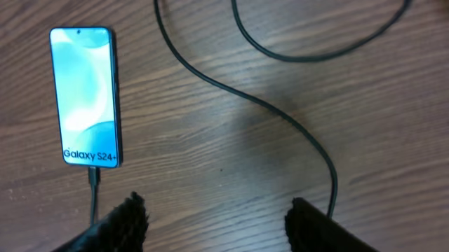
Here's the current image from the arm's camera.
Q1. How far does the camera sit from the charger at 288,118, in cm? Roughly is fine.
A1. Looks like 23 cm.

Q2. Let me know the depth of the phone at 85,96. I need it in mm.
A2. I'd estimate 254 mm.

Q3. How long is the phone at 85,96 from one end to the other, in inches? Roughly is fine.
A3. I'd say 6 in.

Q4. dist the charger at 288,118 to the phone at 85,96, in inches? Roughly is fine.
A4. Roughly 9 in.

